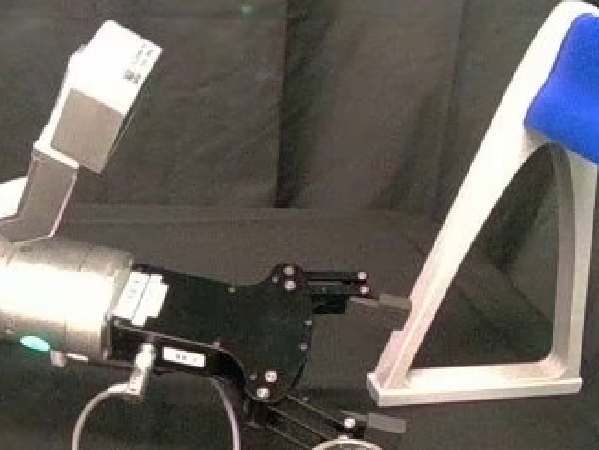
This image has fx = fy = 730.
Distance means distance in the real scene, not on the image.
I'd like to know the distance between the point at (x=445, y=353) and the point at (x=436, y=349).
~0.8 centimeters

Which is further into the scene, the point at (x=397, y=76) or the point at (x=147, y=278)?
The point at (x=397, y=76) is deeper.

distance the point at (x=397, y=76) and the point at (x=598, y=202)
roughly 28.6 centimeters

Calculate the distance from the point at (x=388, y=56) to the point at (x=388, y=410).
Roughly 41.9 centimeters in a straight line.

Let me know the depth of the point at (x=388, y=410).
The point at (x=388, y=410) sits about 50.3 centimeters away.

Give the depth of the point at (x=388, y=56) relative to the camera.
Depth: 78.3 centimeters.

ok so the point at (x=598, y=202) and the point at (x=436, y=349), which one is further away from the camera in this shot
It would be the point at (x=598, y=202).

Estimate the camera's range to the point at (x=445, y=353).
That's 58.7 centimeters.

